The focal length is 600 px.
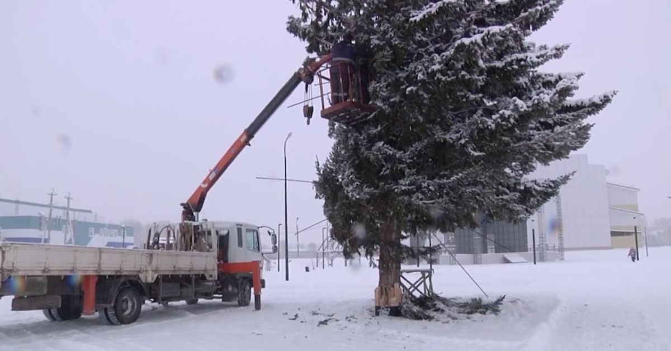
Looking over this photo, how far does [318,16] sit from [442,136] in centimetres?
427

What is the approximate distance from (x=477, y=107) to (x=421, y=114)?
1292 mm

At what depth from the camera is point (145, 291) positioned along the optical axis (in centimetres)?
1490

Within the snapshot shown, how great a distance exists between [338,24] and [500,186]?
554 cm

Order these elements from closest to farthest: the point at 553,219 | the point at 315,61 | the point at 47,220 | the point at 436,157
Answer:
the point at 436,157, the point at 315,61, the point at 47,220, the point at 553,219

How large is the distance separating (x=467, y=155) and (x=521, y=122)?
1381 millimetres

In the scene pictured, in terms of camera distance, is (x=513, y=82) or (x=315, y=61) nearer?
(x=513, y=82)

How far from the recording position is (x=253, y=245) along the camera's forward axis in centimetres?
1994

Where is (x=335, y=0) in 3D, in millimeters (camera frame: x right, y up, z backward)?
(7, 4063, -13961)

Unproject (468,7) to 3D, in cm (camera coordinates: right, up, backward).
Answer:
(298, 377, -1346)

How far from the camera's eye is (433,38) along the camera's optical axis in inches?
530

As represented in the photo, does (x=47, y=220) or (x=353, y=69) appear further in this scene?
(x=47, y=220)

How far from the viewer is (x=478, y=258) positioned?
5922 centimetres

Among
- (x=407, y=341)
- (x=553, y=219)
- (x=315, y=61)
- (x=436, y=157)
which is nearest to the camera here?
(x=407, y=341)

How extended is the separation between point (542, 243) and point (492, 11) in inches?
2217

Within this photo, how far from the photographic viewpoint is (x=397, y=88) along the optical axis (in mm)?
13266

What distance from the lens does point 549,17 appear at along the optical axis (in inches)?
537

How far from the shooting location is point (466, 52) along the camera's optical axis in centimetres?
1169

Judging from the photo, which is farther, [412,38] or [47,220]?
[47,220]

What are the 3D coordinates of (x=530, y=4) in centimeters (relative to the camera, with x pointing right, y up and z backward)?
(436, 381, -1341)

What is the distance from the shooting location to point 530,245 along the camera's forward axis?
6869 cm

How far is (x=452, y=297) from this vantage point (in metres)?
19.8

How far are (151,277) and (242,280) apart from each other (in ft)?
14.4
